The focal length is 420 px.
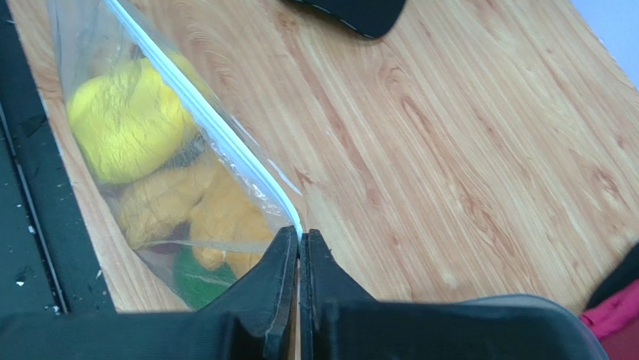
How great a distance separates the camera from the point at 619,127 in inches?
22.28

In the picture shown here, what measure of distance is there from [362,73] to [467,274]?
250 millimetres

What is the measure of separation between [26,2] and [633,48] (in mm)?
755

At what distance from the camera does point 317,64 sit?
1.576ft

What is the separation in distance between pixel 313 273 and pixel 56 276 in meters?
0.33

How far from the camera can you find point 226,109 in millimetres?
427

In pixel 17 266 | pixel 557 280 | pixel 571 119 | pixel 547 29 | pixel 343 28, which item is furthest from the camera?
pixel 547 29

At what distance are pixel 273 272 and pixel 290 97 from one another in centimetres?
37.2

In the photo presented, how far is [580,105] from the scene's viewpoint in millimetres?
562

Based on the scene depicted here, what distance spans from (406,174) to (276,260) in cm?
36.4

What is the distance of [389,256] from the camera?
1.362 ft

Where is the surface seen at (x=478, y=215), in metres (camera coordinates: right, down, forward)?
(0.172, 0.039, 0.459)

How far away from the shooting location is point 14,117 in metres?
0.38

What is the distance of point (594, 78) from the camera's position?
23.19 inches

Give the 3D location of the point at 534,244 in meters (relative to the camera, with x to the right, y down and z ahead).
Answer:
(0.235, 0.071, 0.464)

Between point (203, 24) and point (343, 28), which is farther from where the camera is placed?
point (343, 28)

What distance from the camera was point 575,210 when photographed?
1.625 feet

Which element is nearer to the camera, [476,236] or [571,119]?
[476,236]

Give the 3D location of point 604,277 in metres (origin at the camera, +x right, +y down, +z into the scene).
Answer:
(0.315, 0.108, 0.470)

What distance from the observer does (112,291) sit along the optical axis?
339 mm

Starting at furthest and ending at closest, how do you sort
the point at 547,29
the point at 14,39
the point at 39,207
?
the point at 547,29, the point at 14,39, the point at 39,207

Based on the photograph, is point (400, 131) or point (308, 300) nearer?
point (308, 300)

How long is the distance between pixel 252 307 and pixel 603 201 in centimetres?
55.9
